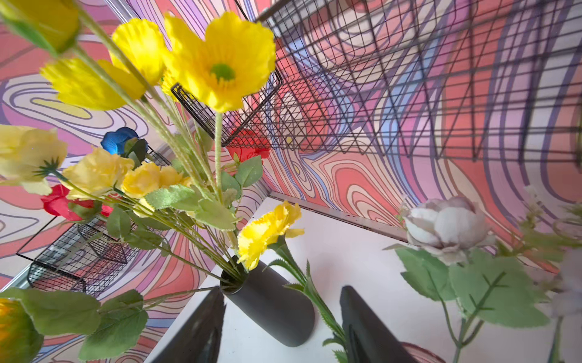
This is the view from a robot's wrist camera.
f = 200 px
Q: Would a gripper moving from the yellow marigold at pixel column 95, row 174 to the frilly yellow flower at pixel column 259, row 233 need to go rightward in the frame?
A: Yes.
Q: To find the yellow marigold in the image after spotting the frilly yellow flower at pixel column 259, row 233, should I look left or right?
A: Left.
